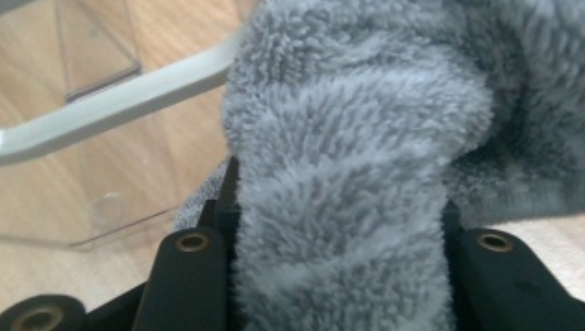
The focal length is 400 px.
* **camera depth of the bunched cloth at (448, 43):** 2.9 in
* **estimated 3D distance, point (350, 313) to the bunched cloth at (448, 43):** 2.0 in
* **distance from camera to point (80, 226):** 7.1 in
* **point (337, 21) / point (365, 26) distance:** 0.2 in
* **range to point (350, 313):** 2.5 in
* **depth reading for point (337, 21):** 2.9 in
